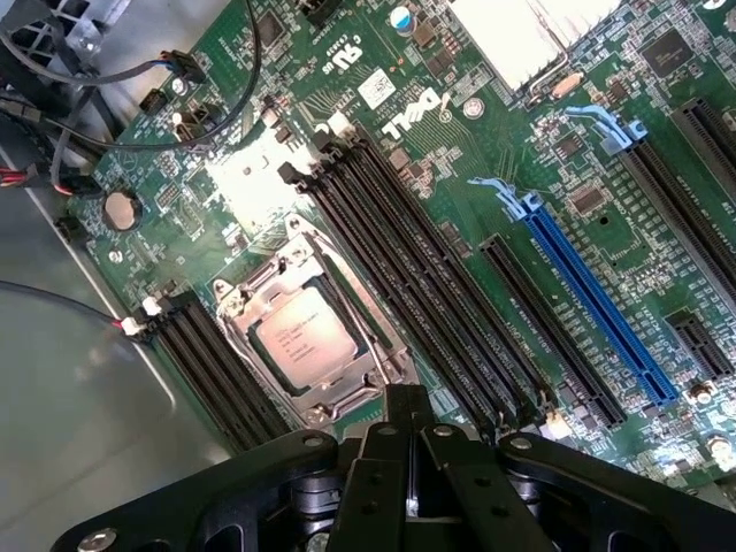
The cpu located at (308, 336) has a depth from the camera of 21.6 cm.
The distance from the camera to the surface at (380, 277) is 20.0 cm.
Between the cpu located at (308, 336) and the surface at (247, 194), the distance is 7.5 cm.
The distance between the camera and the surface at (58, 439) comes out to 19.6 cm.
Relative to the surface at (533, 446), the surface at (475, 162) is further back by 8.0 cm.
The real-world distance between the green motherboard located at (460, 151) and the surface at (380, 277) is approximately 6.3 cm.
